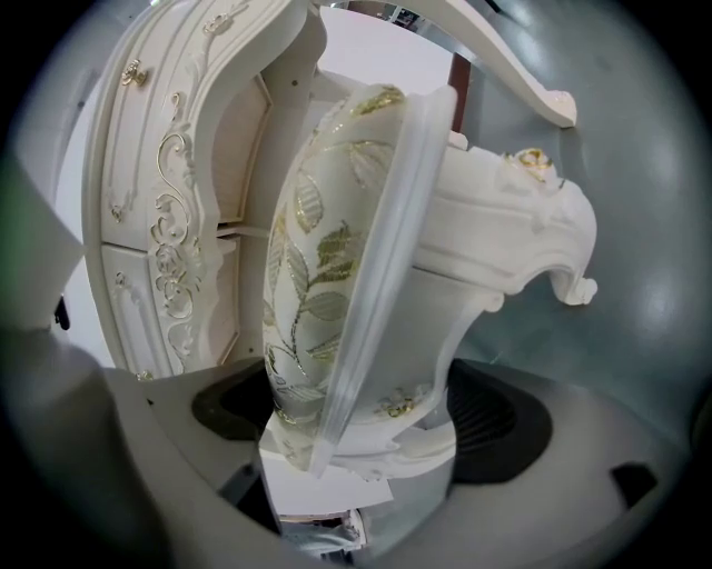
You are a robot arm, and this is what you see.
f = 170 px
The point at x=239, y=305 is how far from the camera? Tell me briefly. 435 millimeters.
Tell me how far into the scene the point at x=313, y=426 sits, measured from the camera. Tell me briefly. Around 66 millimeters.
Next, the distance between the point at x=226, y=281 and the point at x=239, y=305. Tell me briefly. Just about 102 millimeters.
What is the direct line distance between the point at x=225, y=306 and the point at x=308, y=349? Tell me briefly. 468 millimeters or so.
